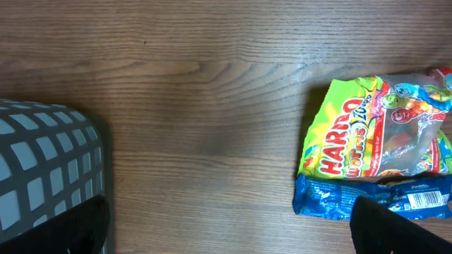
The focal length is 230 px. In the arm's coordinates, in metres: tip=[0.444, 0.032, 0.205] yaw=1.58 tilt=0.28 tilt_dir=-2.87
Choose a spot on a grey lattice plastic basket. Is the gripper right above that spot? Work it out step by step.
Grey lattice plastic basket: at (52, 176)
Going straight down, the gripper lands at: (238, 124)
Offset right in the picture ~ -0.156 m
Offset up in the picture ~ -0.028 m
Picture right, in the arm's axes = (cos(yaw), sin(yaw)) = (cos(1.58), sin(1.58)) = (-0.009, 1.000)
Picture up, in the arm's axes = (-sin(yaw), cos(yaw)) = (-1.000, -0.009)
Move = offset right * picture right + offset up * picture up = -0.156 * (-0.009, 1.000) + (-0.028) * (-1.000, -0.009) = (0.029, -0.156) m
Goal = tip + move = (0.444, 0.032) + (0.029, -0.156) = (0.473, -0.124) m
Length of the move = sqrt(0.029**2 + (-0.156)**2) = 0.159 m
Lined up (within 0.02 m)? 0.159 >= 0.02, so no
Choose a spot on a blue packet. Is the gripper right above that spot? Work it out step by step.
Blue packet: at (421, 195)
Going straight down, the gripper lands at: (238, 124)
Offset right in the picture ~ 0.213 m
Offset up in the picture ~ -0.073 m
Picture right, in the arm's axes = (cos(yaw), sin(yaw)) = (cos(1.58), sin(1.58)) = (-0.009, 1.000)
Picture up, in the arm's axes = (-sin(yaw), cos(yaw)) = (-1.000, -0.009)
Move = offset right * picture right + offset up * picture up = 0.213 * (-0.009, 1.000) + (-0.073) * (-1.000, -0.009) = (0.071, 0.214) m
Goal = tip + move = (0.444, 0.032) + (0.071, 0.214) = (0.515, 0.246) m
Length of the move = sqrt(0.071**2 + 0.214**2) = 0.225 m
Lined up (within 0.02 m)? 0.225 >= 0.02, so no
